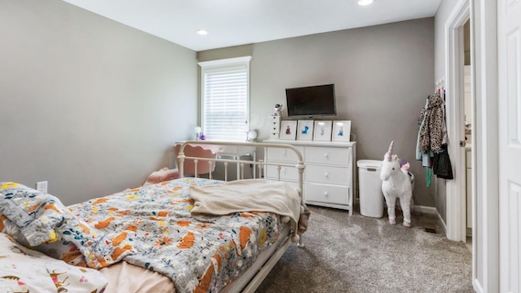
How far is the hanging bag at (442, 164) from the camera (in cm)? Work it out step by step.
Endpoints: (443, 144), (449, 179)
True size ≈ 33.5 cm
Size in the image = √((449 - 443)² + (179 - 144)²) = 36 px
Focal length ≈ 250 px
Distance = focal length × true size / size in the image = 250 × 33.5 / 36 = 232.6 cm
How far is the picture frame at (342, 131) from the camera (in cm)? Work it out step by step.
Endpoints: (341, 120), (341, 142)
True size ≈ 29.7 cm
Size in the image = 142 - 120 = 22 px
Distance = focal length × true size / size in the image = 250 × 29.7 / 22 = 337.5 cm
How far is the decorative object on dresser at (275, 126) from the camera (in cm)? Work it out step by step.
Endpoints: (276, 114), (274, 139)
True size ≈ 37.9 cm
Size in the image = √((276 - 274)² + (139 - 114)²) = 25 px
Distance = focal length × true size / size in the image = 250 × 37.9 / 25 = 379.0 cm
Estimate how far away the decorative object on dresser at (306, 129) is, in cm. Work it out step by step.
Endpoints: (305, 119), (305, 140)
True size ≈ 30.3 cm
Size in the image = 140 - 119 = 21 px
Distance = focal length × true size / size in the image = 250 × 30.3 / 21 = 360.7 cm
